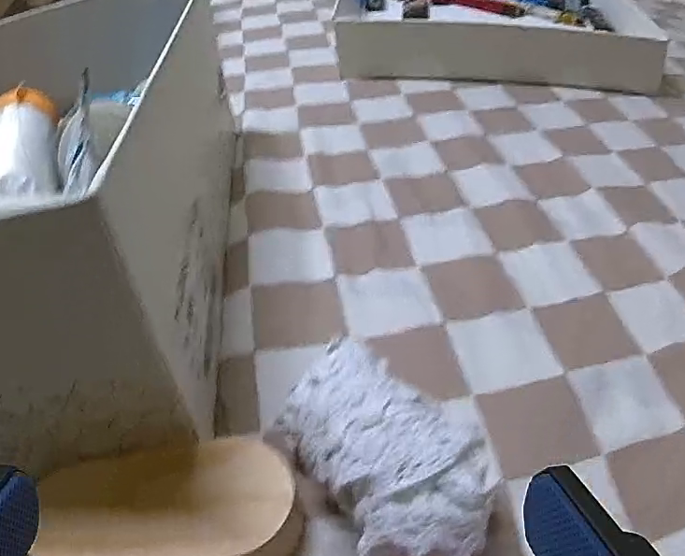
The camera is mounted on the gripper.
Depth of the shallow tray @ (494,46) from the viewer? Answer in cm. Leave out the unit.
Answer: 40.0
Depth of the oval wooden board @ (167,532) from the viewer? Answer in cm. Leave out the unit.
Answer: 15.3
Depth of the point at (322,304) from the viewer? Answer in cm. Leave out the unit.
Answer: 24.8
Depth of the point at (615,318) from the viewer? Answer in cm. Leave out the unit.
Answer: 23.2
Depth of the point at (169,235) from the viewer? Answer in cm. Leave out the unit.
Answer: 17.2
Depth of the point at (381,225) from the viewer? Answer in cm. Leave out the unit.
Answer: 28.9
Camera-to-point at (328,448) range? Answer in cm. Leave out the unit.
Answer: 15.8
